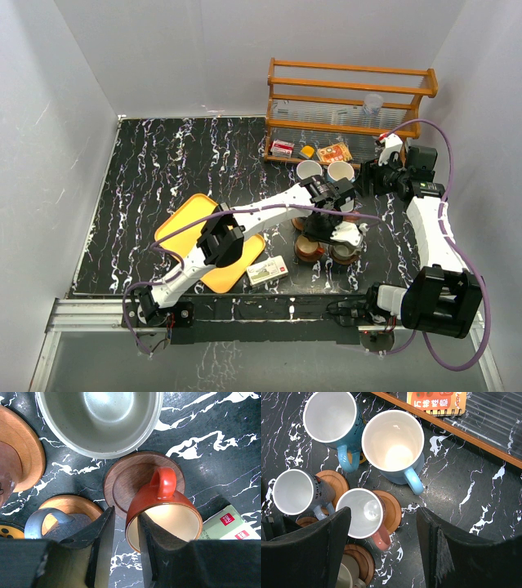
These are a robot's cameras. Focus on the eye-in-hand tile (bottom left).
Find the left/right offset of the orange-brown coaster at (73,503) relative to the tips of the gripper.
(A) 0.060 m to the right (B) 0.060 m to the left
(B)
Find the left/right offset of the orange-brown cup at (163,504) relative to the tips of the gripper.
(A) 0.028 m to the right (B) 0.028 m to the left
(A)
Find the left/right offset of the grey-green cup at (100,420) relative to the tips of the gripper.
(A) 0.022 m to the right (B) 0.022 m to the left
(B)
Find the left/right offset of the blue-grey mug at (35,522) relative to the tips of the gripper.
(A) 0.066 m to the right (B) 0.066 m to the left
(B)
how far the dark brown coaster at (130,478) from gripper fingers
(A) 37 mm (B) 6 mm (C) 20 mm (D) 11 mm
(A)
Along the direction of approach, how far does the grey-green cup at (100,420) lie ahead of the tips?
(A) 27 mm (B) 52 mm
(B)
